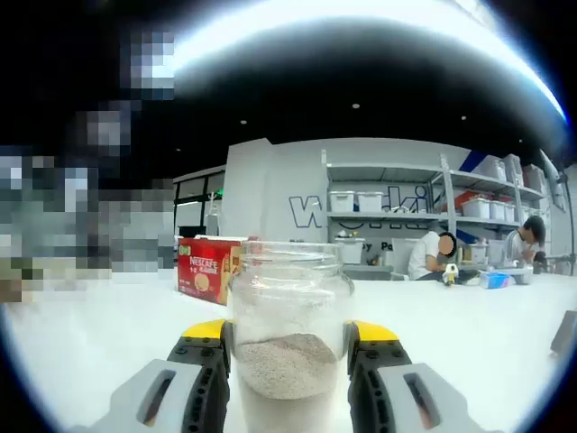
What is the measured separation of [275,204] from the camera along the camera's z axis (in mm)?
2835

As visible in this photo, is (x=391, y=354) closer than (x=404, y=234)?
Yes

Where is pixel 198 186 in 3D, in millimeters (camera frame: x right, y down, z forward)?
(-2118, -1106, 4004)

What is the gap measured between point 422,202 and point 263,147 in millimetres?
2518

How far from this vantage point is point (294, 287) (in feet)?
0.271

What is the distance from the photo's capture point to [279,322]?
0.259 feet

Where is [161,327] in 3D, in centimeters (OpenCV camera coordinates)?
(-23.6, 17.4, 26.2)

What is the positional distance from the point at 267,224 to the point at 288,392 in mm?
2806

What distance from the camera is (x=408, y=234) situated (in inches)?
87.46

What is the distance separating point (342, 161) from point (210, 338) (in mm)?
2857

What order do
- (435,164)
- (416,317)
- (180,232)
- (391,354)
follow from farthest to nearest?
(180,232), (435,164), (416,317), (391,354)

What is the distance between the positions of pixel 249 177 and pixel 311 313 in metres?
2.946

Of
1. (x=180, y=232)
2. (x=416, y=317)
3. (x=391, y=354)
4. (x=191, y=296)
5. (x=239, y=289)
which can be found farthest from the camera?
(x=180, y=232)

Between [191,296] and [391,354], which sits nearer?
[391,354]

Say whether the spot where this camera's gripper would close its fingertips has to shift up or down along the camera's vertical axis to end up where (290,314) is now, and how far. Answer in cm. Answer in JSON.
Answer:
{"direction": "up", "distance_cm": 2.0}

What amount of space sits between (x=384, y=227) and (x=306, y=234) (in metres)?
1.094

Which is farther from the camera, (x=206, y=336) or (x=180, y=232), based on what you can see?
(x=180, y=232)

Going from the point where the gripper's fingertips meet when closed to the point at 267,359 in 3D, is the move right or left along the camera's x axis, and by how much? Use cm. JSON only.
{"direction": "left", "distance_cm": 2.2}

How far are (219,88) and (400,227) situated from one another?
9.449 ft

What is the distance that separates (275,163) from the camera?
2883 millimetres

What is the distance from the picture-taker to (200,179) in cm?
400.5

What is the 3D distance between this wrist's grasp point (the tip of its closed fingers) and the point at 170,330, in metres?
0.290

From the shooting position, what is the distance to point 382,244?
2.329m

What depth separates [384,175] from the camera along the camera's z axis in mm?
2091

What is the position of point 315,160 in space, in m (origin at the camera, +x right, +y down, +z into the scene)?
(0.394, -1.104, 2.701)

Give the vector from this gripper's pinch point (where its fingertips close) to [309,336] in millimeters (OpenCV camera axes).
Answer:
(-2, -9, -49)

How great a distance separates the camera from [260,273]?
89 millimetres
